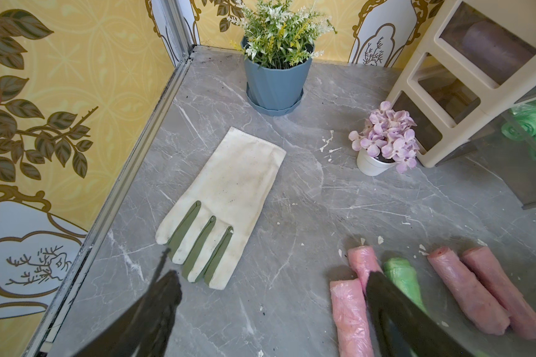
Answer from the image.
Distance and direction, both horizontal and vertical, from the gripper's aim to the pink roll at (481, 308)?
Right: 10.9 inches and down: 7.7 inches
Please say distance from gripper finger tip until the green roll at (398, 270).
11.1 inches
Robot self-check: advance 2.5 inches in gripper direction; still short of the pink roll at (481, 308)?
Yes
